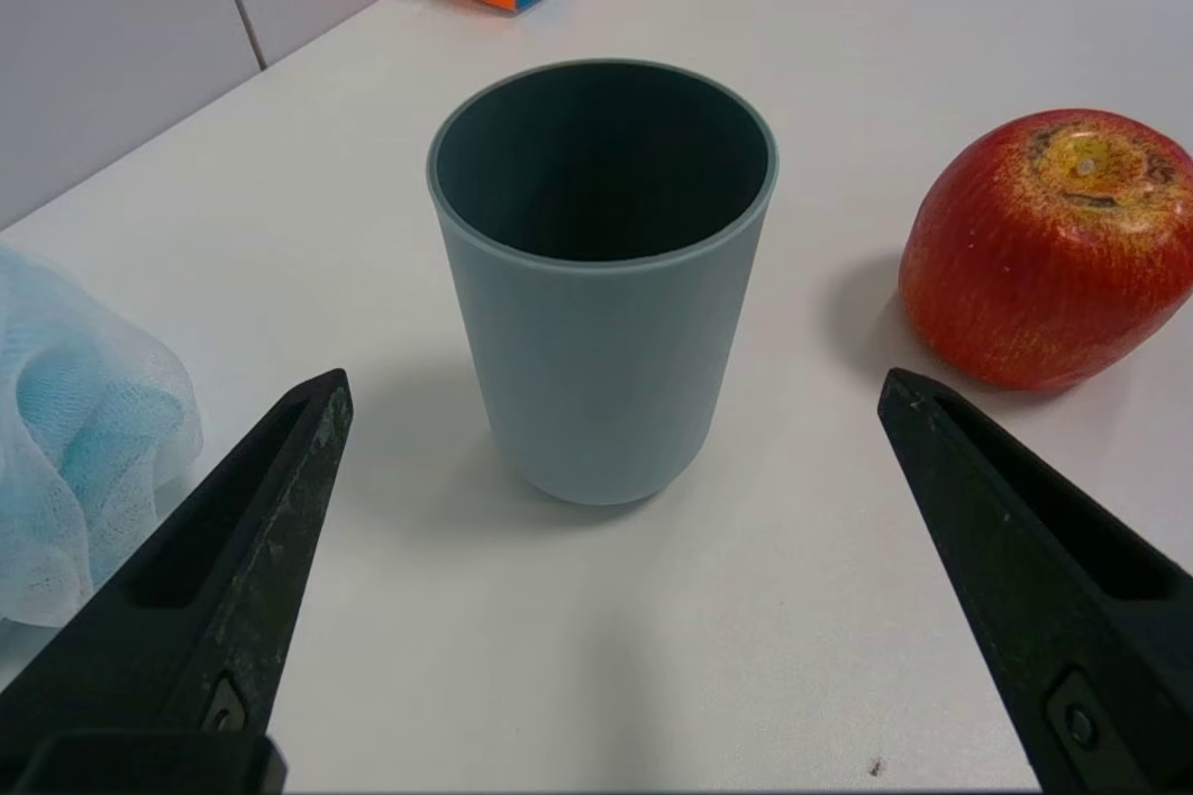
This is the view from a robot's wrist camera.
Prompt: Compute the depth of the cup in camera coordinates. Report lengths in inches. Answer in a sentence.
Response: The camera sees the cup at a depth of 5 inches.

Prompt: How long is it, the cup (inches)? Answer in a sentence.
Response: The physical length of the cup comes to roughly 4 inches.

